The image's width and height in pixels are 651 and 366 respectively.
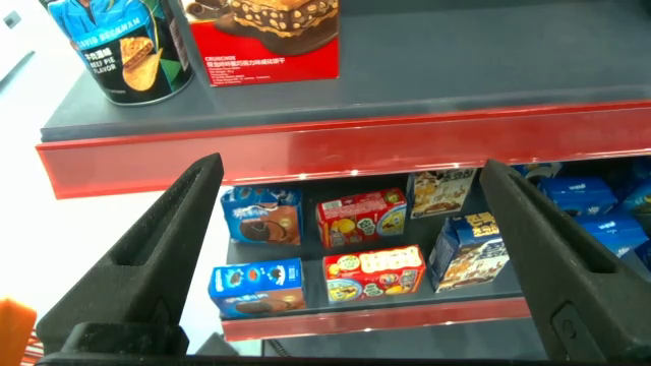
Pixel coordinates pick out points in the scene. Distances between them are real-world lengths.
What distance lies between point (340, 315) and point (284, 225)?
16.8 centimetres

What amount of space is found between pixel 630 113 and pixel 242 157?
25.7 cm

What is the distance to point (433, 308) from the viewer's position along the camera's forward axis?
0.51 meters

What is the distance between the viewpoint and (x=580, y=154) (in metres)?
0.23

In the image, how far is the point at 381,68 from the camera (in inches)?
9.98

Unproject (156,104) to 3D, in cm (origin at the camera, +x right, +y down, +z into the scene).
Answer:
(-11.9, -5.9, 23.2)

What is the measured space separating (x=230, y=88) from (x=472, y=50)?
193mm

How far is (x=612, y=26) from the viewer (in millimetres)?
283

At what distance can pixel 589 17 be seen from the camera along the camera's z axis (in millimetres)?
294

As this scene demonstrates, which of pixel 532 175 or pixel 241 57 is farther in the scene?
pixel 532 175

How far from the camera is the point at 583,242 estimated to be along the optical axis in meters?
0.09

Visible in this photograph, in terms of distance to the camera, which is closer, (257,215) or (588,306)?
(588,306)

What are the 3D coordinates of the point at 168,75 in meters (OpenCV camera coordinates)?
(-0.108, -0.077, 0.228)

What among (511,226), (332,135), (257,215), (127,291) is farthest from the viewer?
(257,215)

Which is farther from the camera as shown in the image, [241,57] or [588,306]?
[241,57]

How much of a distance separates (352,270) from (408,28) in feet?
1.02

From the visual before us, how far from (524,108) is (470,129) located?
0.04m

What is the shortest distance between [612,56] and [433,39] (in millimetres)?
135

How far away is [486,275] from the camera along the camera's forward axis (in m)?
0.50

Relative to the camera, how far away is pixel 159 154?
0.22 meters

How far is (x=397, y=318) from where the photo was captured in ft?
1.70

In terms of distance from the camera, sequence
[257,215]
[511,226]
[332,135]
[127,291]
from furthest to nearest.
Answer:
[257,215] > [332,135] > [511,226] > [127,291]

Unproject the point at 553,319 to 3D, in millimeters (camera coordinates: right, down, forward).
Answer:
(60, 35, 86)
